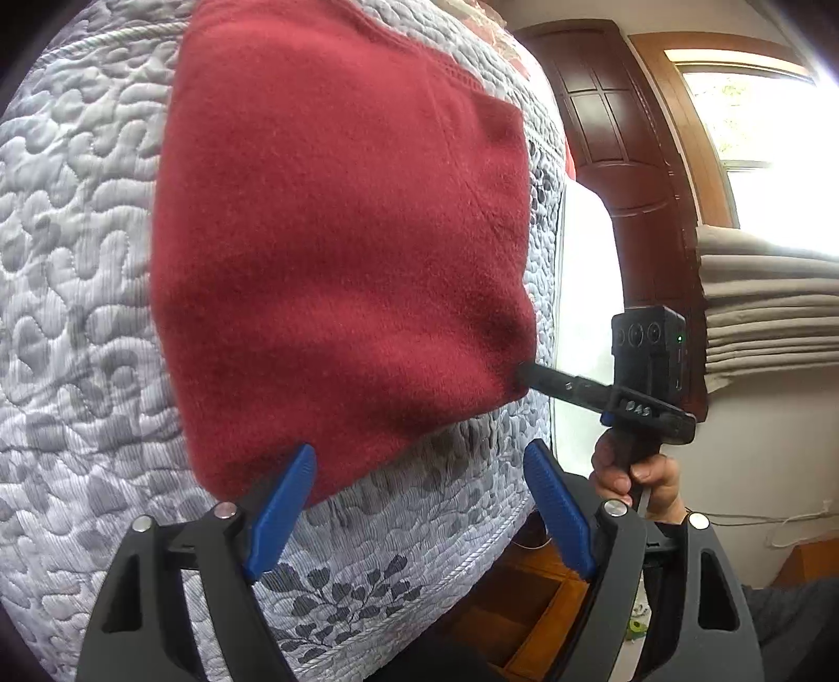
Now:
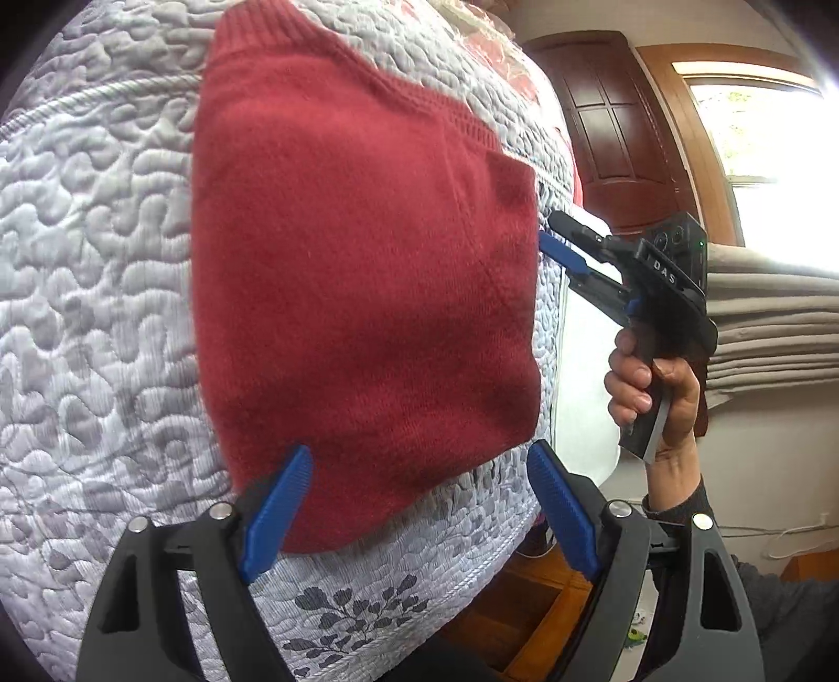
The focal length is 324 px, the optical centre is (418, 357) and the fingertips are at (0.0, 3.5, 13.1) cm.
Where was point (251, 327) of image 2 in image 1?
[214, 214]
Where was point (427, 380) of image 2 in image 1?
[410, 298]
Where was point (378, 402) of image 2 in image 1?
[354, 312]
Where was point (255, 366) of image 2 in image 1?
[213, 257]
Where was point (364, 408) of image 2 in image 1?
[337, 315]
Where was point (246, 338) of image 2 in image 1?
[207, 227]
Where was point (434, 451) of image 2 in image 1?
[422, 384]
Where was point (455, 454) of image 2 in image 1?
[446, 392]
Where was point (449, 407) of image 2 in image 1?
[436, 336]
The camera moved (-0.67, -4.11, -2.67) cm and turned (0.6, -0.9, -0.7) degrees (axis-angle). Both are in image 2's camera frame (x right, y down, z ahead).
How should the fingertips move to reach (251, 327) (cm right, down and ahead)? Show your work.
In image 1: (214, 214)
Lens distortion: too large to triangulate
Depth ≈ 12.7 cm
Right of the camera ≈ -7.3 cm
Down from the camera ≈ -1.3 cm
Offset = (right, down, depth) - fingertips = (-7.3, -1.3, 12.7) - (0.0, 3.5, 13.1) = (-7.3, -4.8, -0.4) cm
Would the fingertips close on that exact spot? no
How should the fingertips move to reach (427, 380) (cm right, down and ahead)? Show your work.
In image 1: (410, 298)
Lens distortion: small
Without the rotation = (410, 298) rotated by (-0.6, 0.9, 0.7) degrees = (416, 301)
Disparity in y = 301 - 380 = -79 px
Pixels from centre = 301 - 357 = -56 px
Depth = (focal length × move down - pixels from centre × move ahead) / disparity = (324 × (-4.11) - (-56) × (-2.67)) / (-79) = (-1331.64 - 149.52) / (-79) = -1481.16 / (-79) = 18.7 cm
Right of the camera = (x - centre x) × depth / focal length = (427 - 418) × 18.7 / 324 = 0.5 cm
Down from the camera = (y - centre y) × depth / focal length = (380 - 357) × 18.7 / 324 = 1.3 cm
Offset = (right, down, depth) - fingertips = (0.5, 1.3, 18.7) - (0.0, 3.5, 13.1) = (0.5, -2.2, 5.6) cm
Would the fingertips close on that exact spot? no
